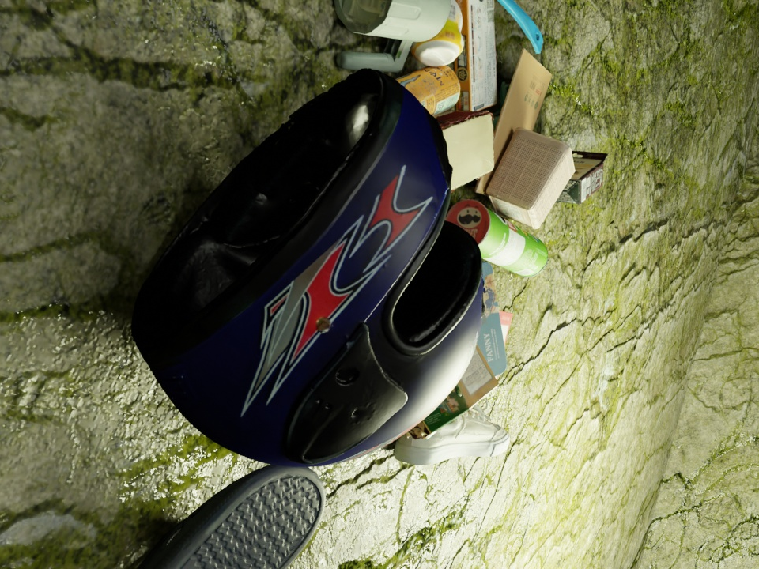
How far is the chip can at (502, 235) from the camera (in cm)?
109.1
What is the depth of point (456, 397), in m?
0.879
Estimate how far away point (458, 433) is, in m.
1.020
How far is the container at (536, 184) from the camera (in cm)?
106.7
